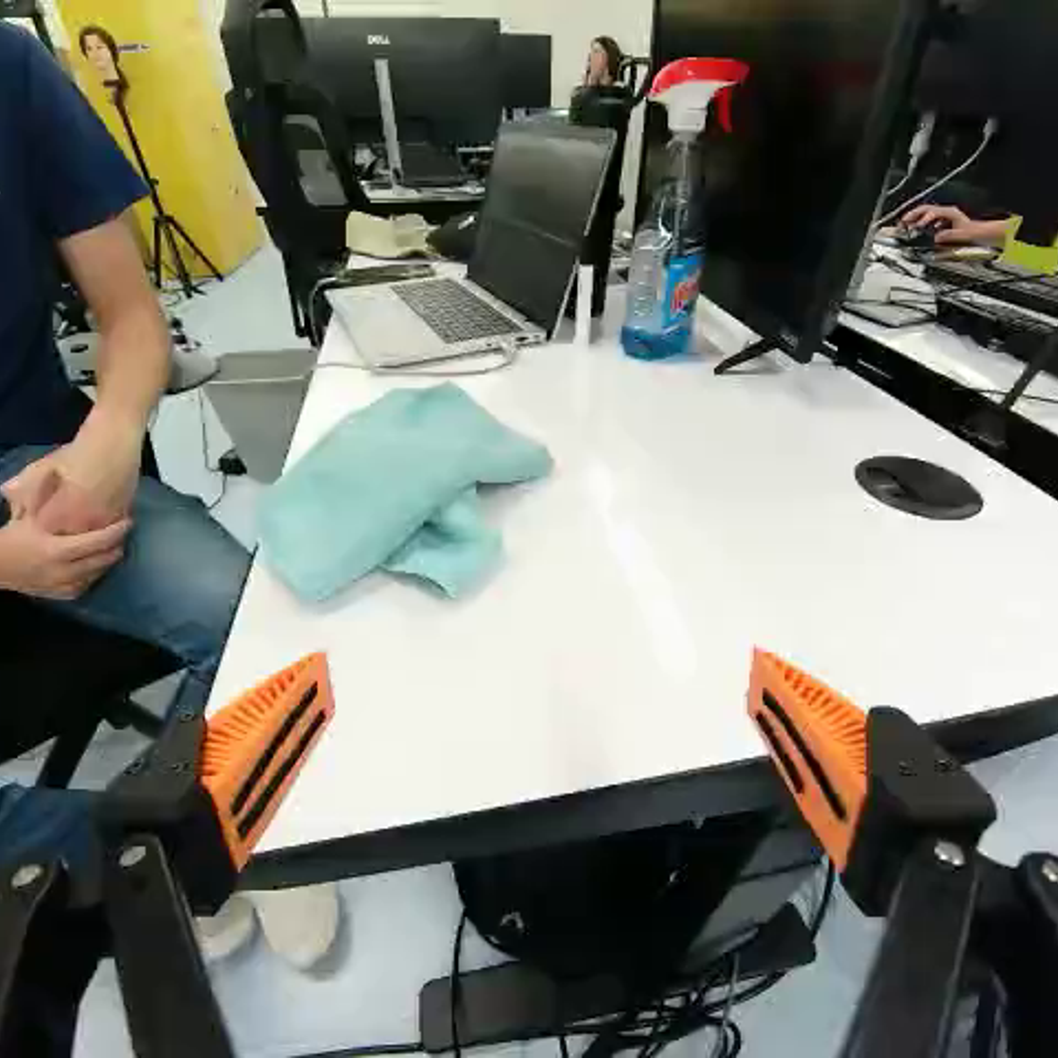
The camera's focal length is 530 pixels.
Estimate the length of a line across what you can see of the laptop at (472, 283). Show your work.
Actual size: about 34.1 cm
Edge pixels: (386, 367), (613, 148)
Size in pixels = sqrt((613 - 386)^2 + (367 - 148)^2) = 315 px
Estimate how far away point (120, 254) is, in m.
0.592
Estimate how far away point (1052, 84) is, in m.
0.510
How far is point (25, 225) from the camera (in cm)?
52.9
